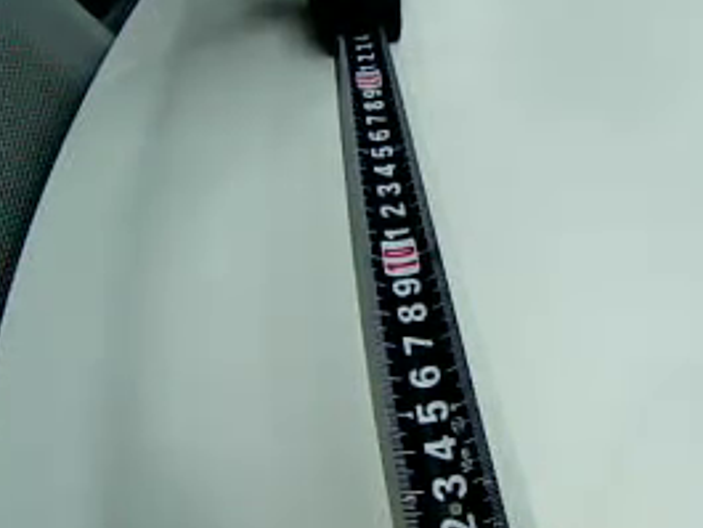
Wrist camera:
[request] What's the depth to point column 327, row 524? Round it. Reply in plain English.
[reply] Point column 327, row 524 sits 14 centimeters from the camera.
[request] If I'm looking through this camera, how far away is point column 603, row 3? Round it. Reply in plain English.
[reply] Along the camera's viewing axis, point column 603, row 3 is 26 centimeters out.
[request] How much more depth does point column 462, row 160 have than point column 290, row 497? Round it. Reply in plain English.
[reply] The depth offset of point column 462, row 160 relative to point column 290, row 497 is 6 centimeters.
